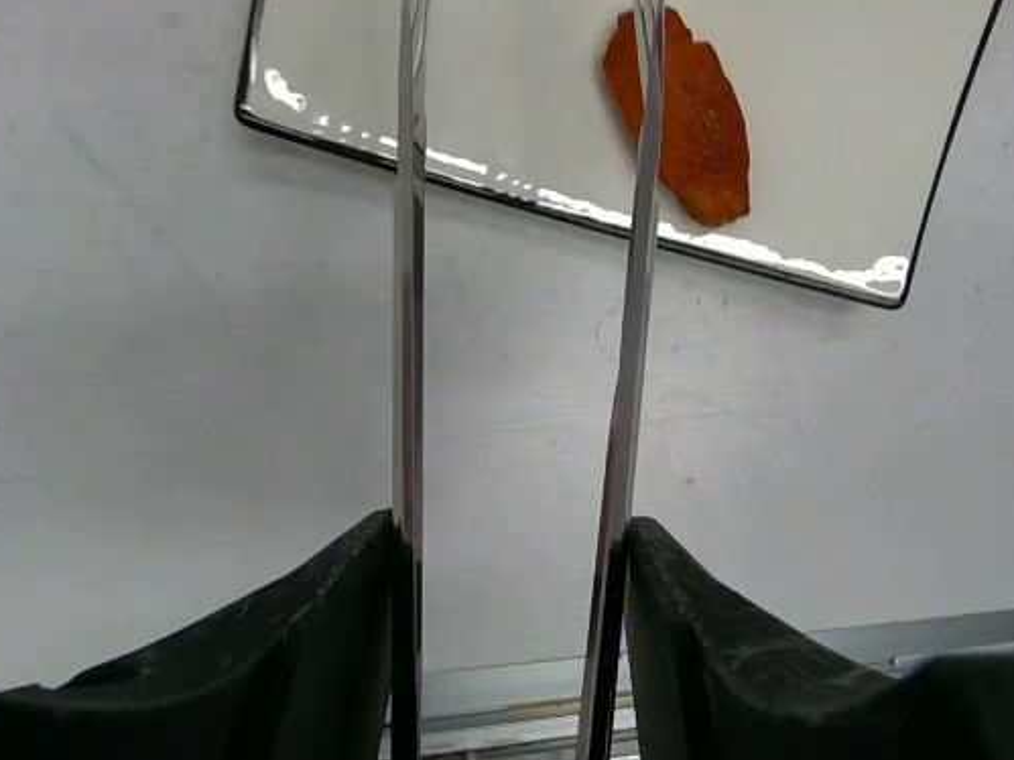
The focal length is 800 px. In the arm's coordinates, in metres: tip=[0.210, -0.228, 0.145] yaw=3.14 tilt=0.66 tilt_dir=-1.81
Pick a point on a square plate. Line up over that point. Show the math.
Square plate: pixel (496, 70)
Spot straight below the gripper: (462, 398)
Offset right in the image ≈ 0.012 m
Offset up in the image ≈ 0.102 m
Image right, in the arm's axes = (cos(yaw), sin(yaw)) = (cos(3.14), sin(3.14)) = (-1.000, 0.002)
Image up, in the arm's axes = (-sin(yaw), cos(yaw)) = (-0.002, -1.000)
Move = offset right × image right + offset up × image up = 0.012 × (-1.000, 0.002) + 0.102 × (-0.002, -1.000) = (-0.012, -0.102) m
Target = tip + move = (0.210, -0.228) + (-0.012, -0.102) = (0.198, -0.330) m
Distance to move = √((-0.012)² + (-0.102)²) = 0.103 m
Lined up to begin with (within 0.02 m)? 0.103 ≥ 0.02, so no
